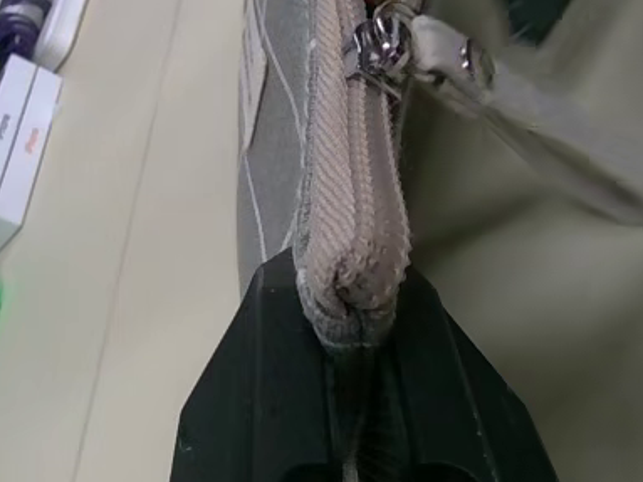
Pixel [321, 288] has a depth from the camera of 0.065 m.
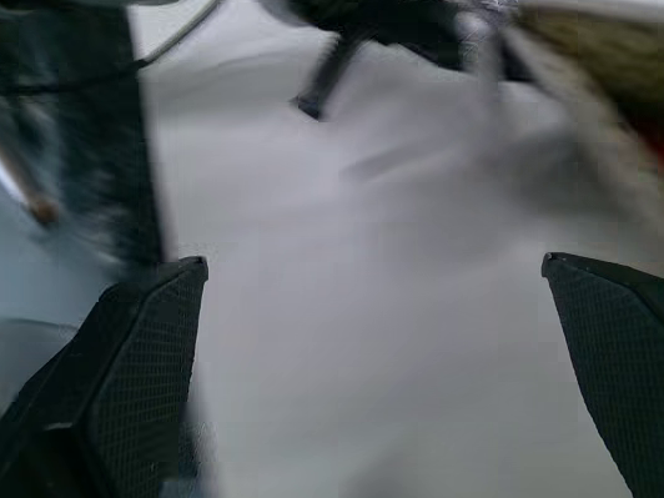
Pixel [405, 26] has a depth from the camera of 0.172 m.
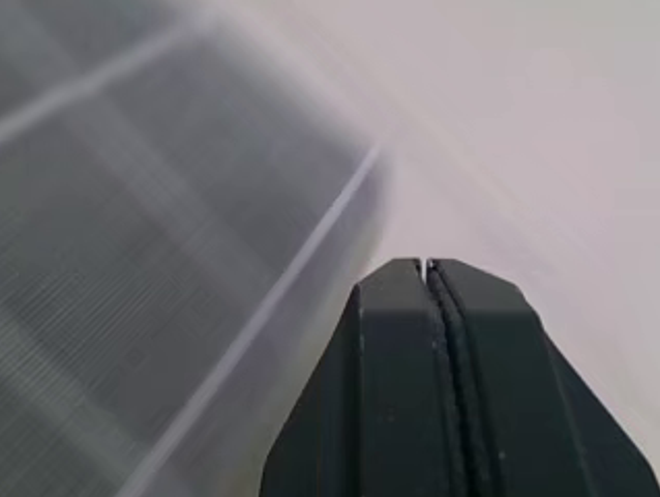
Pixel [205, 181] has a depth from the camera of 0.159 m.
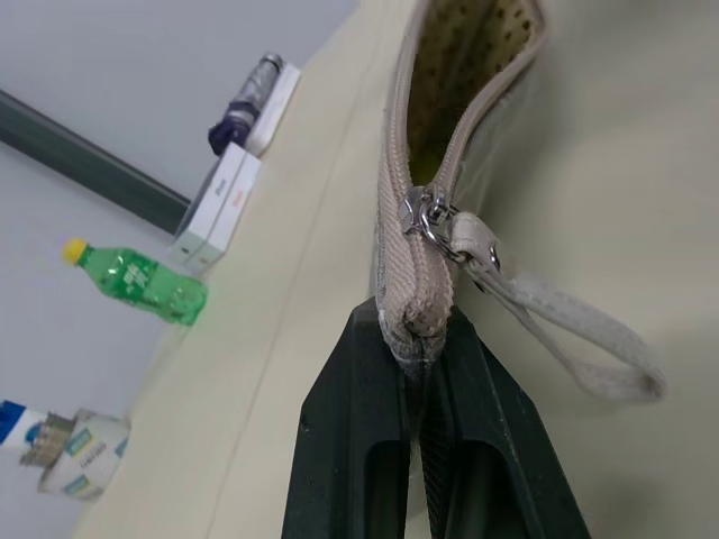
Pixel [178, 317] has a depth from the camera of 0.503 m.
